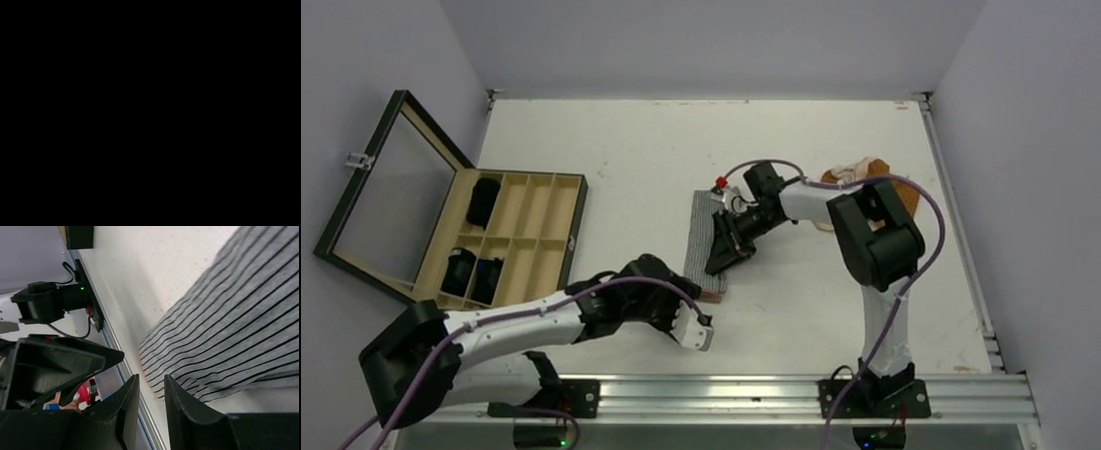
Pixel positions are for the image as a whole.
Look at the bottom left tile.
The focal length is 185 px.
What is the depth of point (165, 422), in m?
0.285
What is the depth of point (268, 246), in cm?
9.1
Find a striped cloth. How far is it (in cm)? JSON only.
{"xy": [234, 315], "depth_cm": 11.6}
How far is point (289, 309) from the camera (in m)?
0.089
